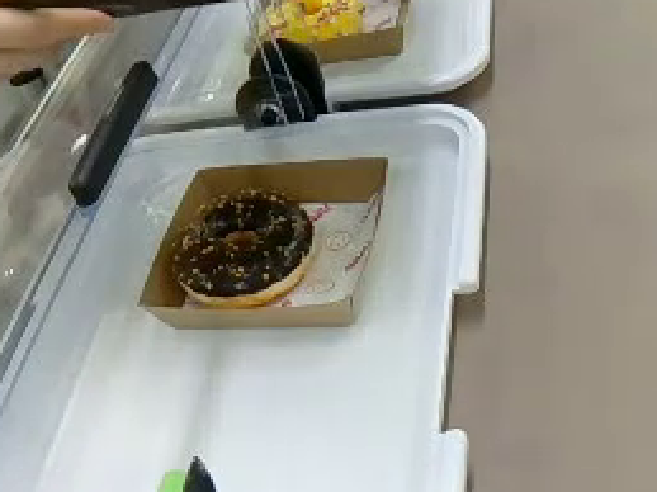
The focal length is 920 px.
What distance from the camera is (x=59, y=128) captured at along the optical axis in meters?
0.44

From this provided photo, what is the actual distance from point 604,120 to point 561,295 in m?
0.17

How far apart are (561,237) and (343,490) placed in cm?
21.5

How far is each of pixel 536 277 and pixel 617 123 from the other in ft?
0.52

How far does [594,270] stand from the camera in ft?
1.77

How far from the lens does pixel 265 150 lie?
67.2 centimetres

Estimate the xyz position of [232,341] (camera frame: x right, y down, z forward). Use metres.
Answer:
(-0.060, 0.059, 0.564)

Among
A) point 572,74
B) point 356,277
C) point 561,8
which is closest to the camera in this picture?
point 356,277

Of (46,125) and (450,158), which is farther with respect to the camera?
(450,158)

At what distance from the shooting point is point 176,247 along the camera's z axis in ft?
1.95

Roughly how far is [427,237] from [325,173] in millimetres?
88

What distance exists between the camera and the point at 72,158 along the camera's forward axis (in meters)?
0.41

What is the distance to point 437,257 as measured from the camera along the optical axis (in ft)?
1.86

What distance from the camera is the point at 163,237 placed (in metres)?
0.60

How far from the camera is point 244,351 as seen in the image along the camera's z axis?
0.56 meters

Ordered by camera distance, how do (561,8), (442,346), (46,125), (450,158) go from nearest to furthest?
(46,125) → (442,346) → (450,158) → (561,8)

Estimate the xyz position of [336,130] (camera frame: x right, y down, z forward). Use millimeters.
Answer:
(5, -83, 660)

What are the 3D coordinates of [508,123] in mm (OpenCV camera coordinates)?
(131, -90, 659)

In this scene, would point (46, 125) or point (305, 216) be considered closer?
point (46, 125)

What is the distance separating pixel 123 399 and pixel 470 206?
0.25 meters

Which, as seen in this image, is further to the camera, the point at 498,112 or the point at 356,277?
the point at 498,112

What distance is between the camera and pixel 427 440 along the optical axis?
0.47 m

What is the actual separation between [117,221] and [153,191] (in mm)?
36
